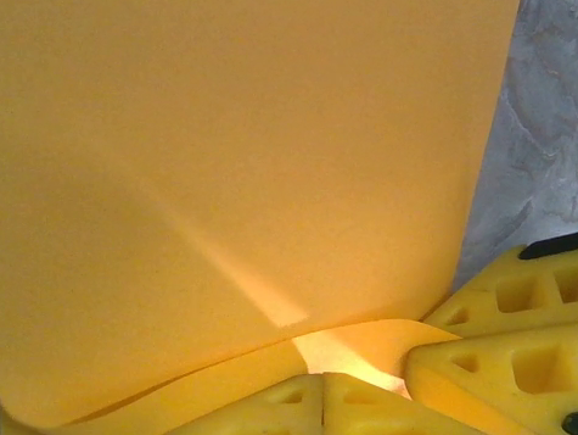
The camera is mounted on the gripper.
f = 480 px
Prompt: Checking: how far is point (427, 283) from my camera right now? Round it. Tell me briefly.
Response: 4 inches or so.

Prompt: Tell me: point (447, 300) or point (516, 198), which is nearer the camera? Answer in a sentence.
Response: Point (447, 300) is nearer.

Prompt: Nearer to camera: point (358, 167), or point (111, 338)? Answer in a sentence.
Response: Point (111, 338) is nearer.

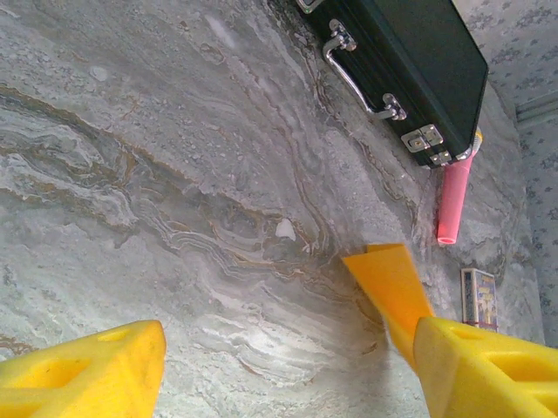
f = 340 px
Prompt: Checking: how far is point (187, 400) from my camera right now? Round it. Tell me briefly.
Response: 9 inches or so.

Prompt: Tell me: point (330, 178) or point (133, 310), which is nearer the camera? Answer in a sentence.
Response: Point (133, 310) is nearer.

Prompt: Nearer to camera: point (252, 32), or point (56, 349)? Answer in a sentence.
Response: Point (56, 349) is nearer.

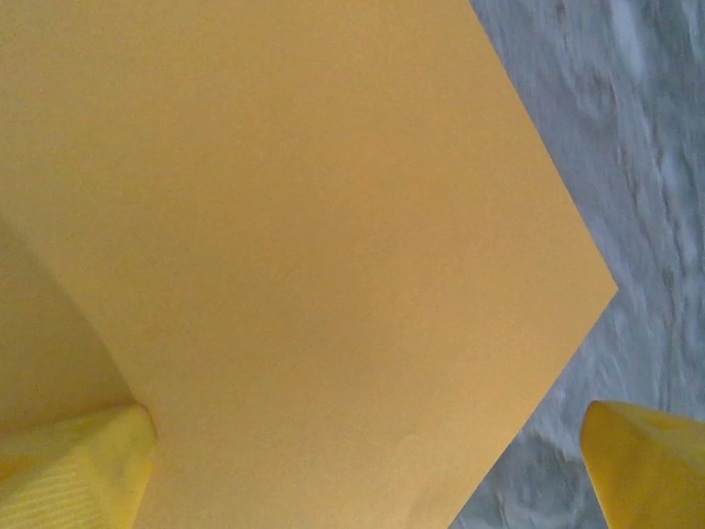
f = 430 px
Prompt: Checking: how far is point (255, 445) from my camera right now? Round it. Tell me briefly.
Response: 4 inches or so.

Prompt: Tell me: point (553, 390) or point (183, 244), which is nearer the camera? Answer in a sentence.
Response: Point (183, 244) is nearer.

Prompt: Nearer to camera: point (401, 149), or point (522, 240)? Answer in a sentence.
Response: Point (401, 149) is nearer.

